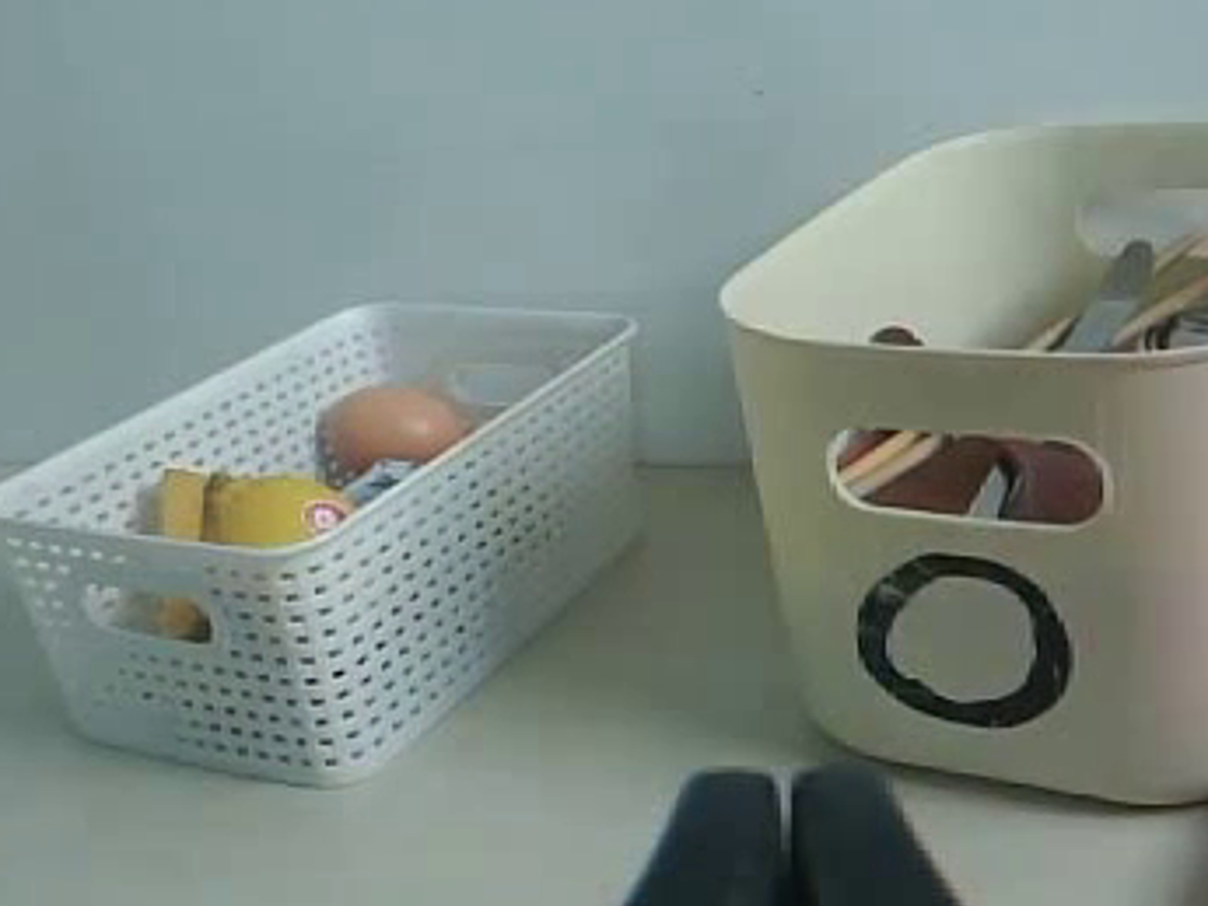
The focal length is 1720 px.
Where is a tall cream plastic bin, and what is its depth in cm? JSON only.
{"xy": [1125, 659], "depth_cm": 46.5}
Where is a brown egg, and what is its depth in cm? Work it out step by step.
Pixel: (379, 425)
Edges: (322, 438), (456, 413)
Size in pixels = √((456 − 322)² + (438 − 413)²) = 136 px
Real size ≈ 5.6 cm
Depth = focal length × real size / size in pixels = 1720 × 5.6 / 136 = 70.8 cm
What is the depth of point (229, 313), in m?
0.82
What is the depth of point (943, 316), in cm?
65.3
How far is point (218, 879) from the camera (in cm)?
51.2
